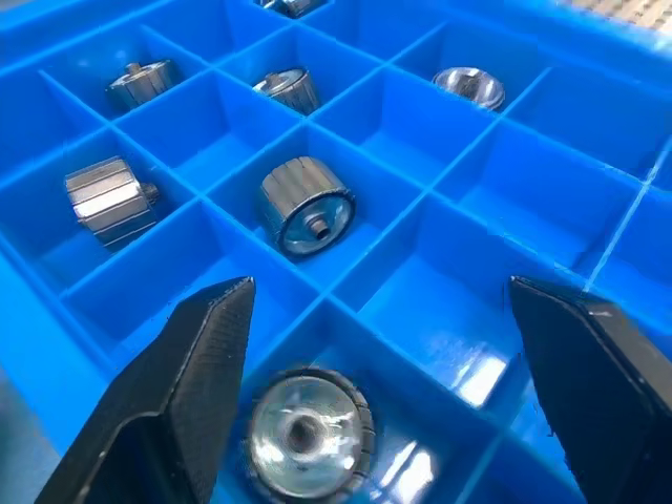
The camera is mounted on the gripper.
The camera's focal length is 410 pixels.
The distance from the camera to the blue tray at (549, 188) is 16.3cm.
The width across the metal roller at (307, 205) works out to 3.3cm.
